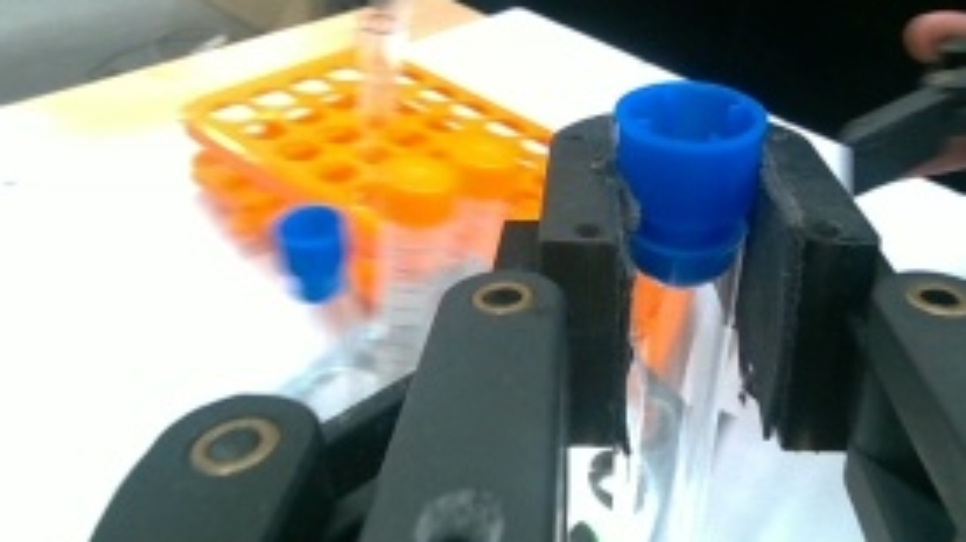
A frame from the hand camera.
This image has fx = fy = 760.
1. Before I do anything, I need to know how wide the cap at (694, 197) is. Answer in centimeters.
1.7 centimeters
